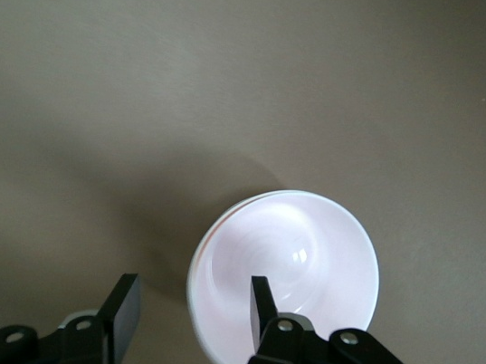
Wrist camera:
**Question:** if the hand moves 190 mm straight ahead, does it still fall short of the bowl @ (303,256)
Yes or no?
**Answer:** No

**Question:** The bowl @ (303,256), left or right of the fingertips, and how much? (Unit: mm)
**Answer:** 72 right

